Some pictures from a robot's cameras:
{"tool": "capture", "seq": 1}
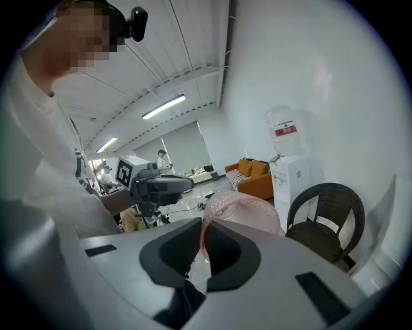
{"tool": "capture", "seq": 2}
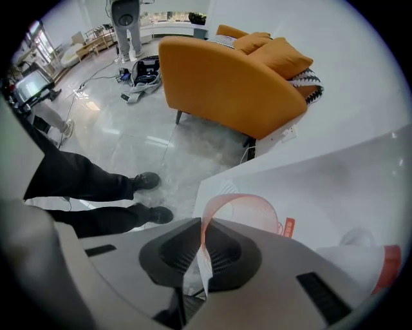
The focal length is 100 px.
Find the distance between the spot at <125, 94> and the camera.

About 64 cm.

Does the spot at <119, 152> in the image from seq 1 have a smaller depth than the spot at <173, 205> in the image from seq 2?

No.

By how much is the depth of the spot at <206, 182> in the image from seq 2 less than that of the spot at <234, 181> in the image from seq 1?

153 cm.

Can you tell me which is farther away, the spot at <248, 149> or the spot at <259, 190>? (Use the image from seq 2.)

The spot at <248, 149>.

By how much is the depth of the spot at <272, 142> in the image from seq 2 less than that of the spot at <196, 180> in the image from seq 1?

366 cm.

